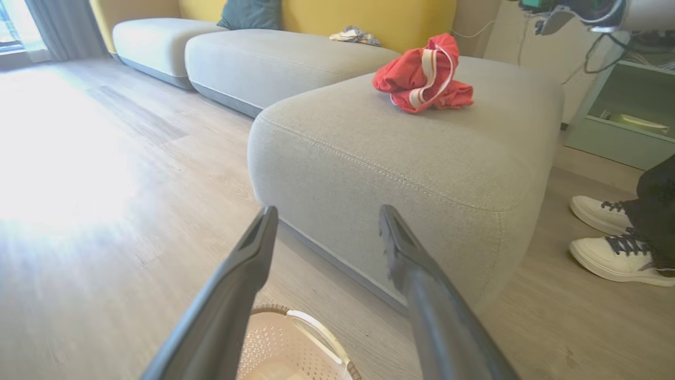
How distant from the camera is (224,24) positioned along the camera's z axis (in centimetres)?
165.1

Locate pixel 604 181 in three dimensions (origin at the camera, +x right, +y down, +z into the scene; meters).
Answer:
(1.125, -0.011, 1.035)

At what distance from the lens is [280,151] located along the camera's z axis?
51.5cm

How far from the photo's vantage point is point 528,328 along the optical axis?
0.548 m

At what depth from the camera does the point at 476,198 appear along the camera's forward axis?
0.347 meters

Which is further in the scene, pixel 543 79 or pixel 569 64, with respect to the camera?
pixel 569 64

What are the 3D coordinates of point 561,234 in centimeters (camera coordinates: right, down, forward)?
(70.3, 15.8, 78.2)

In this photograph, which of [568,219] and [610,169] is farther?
[610,169]

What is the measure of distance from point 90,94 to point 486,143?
2.230 m

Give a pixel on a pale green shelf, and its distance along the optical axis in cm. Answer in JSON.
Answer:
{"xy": [623, 116], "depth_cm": 116.2}

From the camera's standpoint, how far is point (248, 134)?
1.230m

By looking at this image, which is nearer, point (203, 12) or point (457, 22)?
point (457, 22)

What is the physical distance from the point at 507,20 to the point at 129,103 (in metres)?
2.147

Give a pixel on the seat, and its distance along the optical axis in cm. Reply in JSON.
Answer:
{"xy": [396, 153], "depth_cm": 40.7}

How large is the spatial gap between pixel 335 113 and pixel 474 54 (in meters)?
1.208

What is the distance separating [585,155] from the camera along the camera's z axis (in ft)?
3.948

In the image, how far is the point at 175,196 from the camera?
0.846 metres

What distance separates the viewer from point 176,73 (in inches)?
61.07

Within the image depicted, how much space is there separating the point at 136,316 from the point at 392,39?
139.1 centimetres
